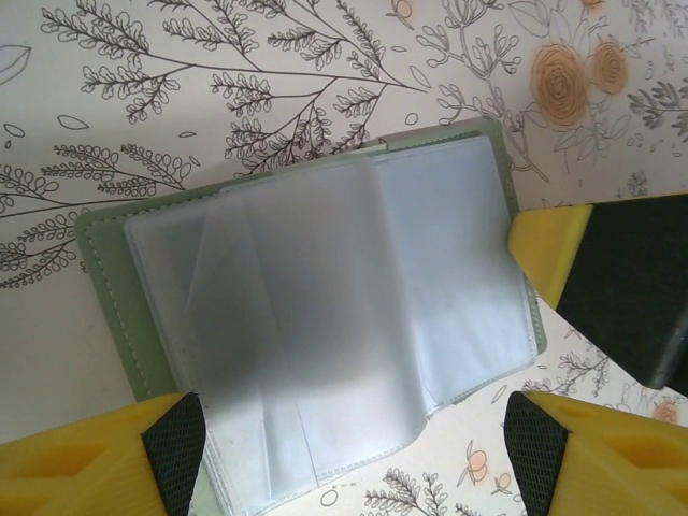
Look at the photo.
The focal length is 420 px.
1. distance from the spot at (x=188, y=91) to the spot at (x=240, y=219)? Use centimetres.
4.2
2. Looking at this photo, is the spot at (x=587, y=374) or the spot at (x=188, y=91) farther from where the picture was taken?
spot at (x=587, y=374)
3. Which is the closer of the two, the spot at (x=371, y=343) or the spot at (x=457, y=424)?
spot at (x=371, y=343)
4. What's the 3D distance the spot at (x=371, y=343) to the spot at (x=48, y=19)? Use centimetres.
12.8
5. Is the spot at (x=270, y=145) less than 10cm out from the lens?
no
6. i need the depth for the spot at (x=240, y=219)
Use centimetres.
12.3
